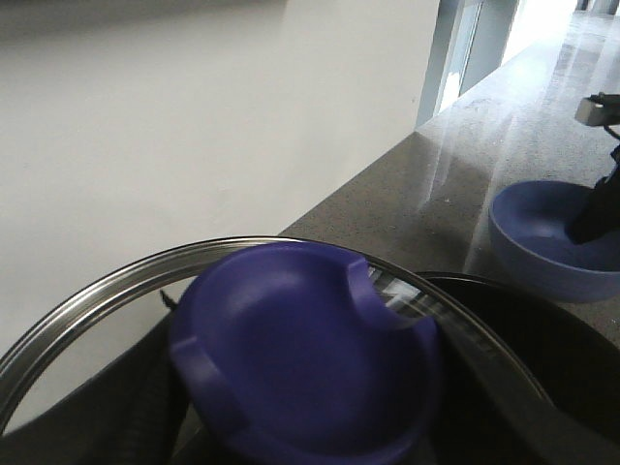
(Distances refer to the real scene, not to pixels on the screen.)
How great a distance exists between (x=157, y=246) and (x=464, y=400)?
335 millimetres

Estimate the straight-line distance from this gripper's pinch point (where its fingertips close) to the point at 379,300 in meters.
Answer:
0.022

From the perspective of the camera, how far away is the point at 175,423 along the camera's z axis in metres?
0.098

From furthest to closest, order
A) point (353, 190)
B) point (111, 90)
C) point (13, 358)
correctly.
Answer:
point (353, 190), point (111, 90), point (13, 358)

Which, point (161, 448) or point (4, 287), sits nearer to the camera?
point (161, 448)

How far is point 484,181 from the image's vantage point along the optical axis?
70.8cm

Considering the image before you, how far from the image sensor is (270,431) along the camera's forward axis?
3.79 inches

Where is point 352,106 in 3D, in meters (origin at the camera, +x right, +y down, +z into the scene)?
(0.052, -0.134, 0.598)

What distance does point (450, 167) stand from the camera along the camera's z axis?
73.6cm

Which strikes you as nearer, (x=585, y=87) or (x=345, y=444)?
(x=345, y=444)

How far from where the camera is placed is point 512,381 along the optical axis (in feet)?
0.278

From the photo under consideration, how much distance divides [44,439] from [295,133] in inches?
18.04

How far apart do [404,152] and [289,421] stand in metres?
0.701

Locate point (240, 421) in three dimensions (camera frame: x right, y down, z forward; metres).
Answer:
(-0.013, 0.040, 0.091)

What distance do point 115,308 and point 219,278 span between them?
68mm

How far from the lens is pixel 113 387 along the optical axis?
0.077 m

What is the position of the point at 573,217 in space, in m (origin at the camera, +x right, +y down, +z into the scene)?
(0.280, 0.005, 0.515)

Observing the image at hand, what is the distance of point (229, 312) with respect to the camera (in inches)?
4.51

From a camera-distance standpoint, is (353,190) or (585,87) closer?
(353,190)

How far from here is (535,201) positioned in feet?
1.695

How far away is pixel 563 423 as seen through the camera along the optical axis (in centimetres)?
7.2

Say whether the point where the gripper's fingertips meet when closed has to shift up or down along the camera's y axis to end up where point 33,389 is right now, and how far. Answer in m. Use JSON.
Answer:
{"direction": "down", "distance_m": 0.020}

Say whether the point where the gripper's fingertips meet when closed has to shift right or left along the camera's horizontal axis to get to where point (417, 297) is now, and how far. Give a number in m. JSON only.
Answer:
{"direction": "right", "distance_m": 0.044}

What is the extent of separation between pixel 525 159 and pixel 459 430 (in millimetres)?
772

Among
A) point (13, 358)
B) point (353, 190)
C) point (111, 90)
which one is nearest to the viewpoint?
point (13, 358)

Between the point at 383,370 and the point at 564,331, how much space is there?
25.6cm

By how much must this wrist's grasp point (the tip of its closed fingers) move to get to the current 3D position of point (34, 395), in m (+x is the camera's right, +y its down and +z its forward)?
(-0.081, 0.021, 0.026)
